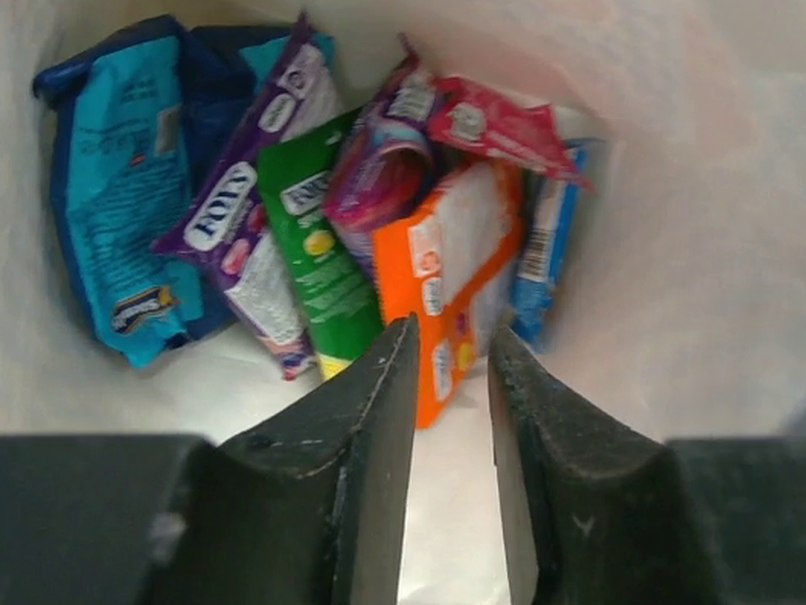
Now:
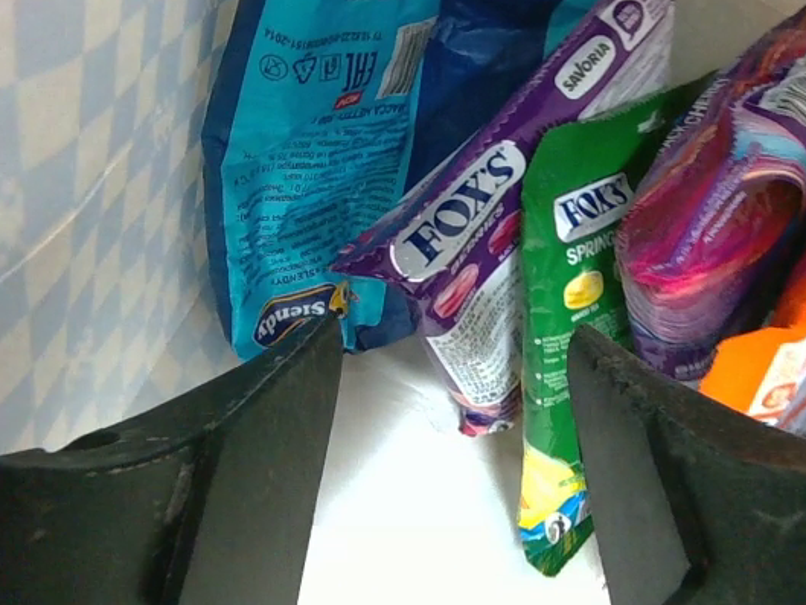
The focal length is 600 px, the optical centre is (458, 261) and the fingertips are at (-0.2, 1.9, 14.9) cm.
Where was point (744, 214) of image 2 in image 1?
[388, 172]
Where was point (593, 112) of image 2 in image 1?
[290, 137]
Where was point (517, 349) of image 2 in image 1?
[294, 296]
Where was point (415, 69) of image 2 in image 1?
[176, 135]
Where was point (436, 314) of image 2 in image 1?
[226, 272]
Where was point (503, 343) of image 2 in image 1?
[283, 293]
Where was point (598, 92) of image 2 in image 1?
[289, 125]
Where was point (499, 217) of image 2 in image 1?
[250, 207]
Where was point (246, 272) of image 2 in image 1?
[95, 281]
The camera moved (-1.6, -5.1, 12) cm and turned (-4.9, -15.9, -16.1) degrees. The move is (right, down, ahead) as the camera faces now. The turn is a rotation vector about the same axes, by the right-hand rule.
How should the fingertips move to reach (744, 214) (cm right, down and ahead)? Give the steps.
Same point in image 1: (388, 172)
Lens distortion: small
With the camera's turn undone = (388, 172) rotated by (4.9, 15.9, 16.1) degrees = (590, 125)
Disparity in x = 590 - 744 = -154 px
Pixels from centre = 590 - 458 = 132 px
Depth = (focal length * move right - pixels from centre * move ahead) / disparity = (600 * (-1.6) - 132 * 12) / (-154) = (-960 - 1584) / (-154) = -2544 / (-154) = 16.5 cm
Right of the camera = (x - centre x) * depth / focal length = (744 - 458) * 16.5 / 600 = 7.9 cm
Down from the camera = (y - centre y) * depth / focal length = (214 - 261) * 16.5 / 600 = -1.3 cm
Offset = (right, down, depth) - fingertips = (7.9, -1.3, 16.5) - (-0.2, 1.9, 14.9) = (8.1, -3.2, 1.6) cm
Would closing now pinch that exact spot? no
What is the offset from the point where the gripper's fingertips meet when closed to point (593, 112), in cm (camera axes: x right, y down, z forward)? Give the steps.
Same point in image 1: (290, 137)
Lens distortion: small
With the camera's turn undone = (290, 137) rotated by (4.9, 15.9, 16.1) degrees = (504, 69)
Disparity in x = 504 - 593 = -89 px
Pixels from centre = 504 - 458 = 46 px
Depth = (focal length * move right - pixels from centre * move ahead) / disparity = (600 * (-1.6) - 46 * 12) / (-89) = (-960 - 552) / (-89) = -1512 / (-89) = 17.0 cm
Right of the camera = (x - centre x) * depth / focal length = (593 - 458) * 17.0 / 600 = 3.8 cm
Down from the camera = (y - centre y) * depth / focal length = (112 - 261) * 17.0 / 600 = -4.2 cm
Offset = (right, down, depth) - fingertips = (3.8, -4.2, 17.0) - (-0.2, 1.9, 14.9) = (4.0, -6.1, 2.1) cm
Would closing now pinch that exact spot? no
